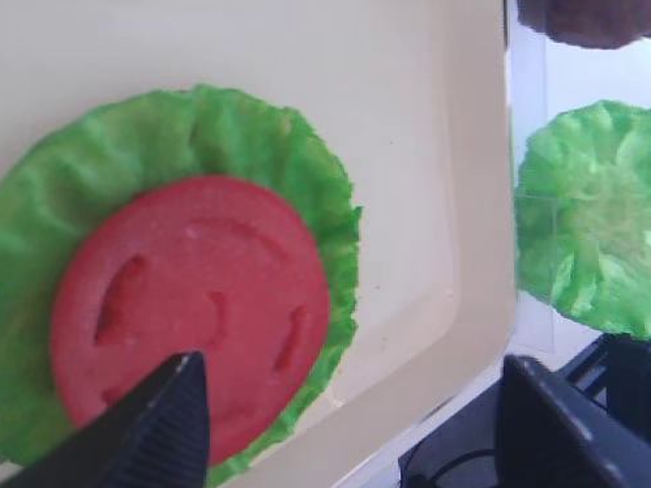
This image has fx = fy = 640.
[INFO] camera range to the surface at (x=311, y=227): 0.198 m
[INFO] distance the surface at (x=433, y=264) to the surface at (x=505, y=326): 0.046 m
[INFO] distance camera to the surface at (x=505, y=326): 0.289 m
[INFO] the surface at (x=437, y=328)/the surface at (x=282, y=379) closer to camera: The surface at (x=282, y=379)
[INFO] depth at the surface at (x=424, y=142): 0.258 m
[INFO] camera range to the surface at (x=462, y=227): 0.283 m
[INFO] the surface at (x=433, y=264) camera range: 0.279 m
